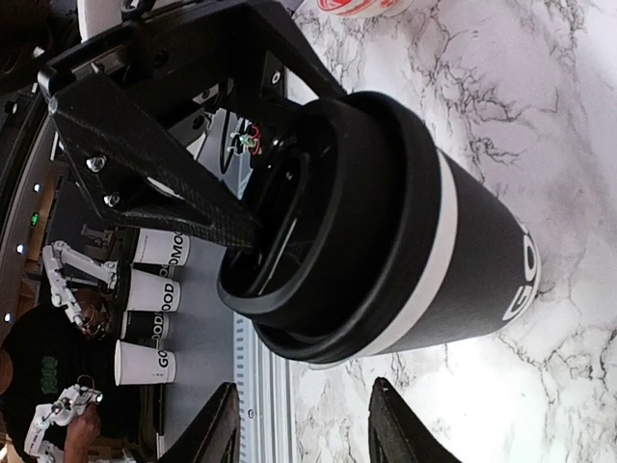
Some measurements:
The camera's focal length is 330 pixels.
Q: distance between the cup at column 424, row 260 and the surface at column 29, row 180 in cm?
611 centimetres
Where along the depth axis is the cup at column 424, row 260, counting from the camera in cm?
7 centimetres
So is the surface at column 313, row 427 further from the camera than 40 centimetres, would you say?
no
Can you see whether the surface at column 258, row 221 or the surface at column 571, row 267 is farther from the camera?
the surface at column 571, row 267
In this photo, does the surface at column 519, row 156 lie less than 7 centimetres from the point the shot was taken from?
no
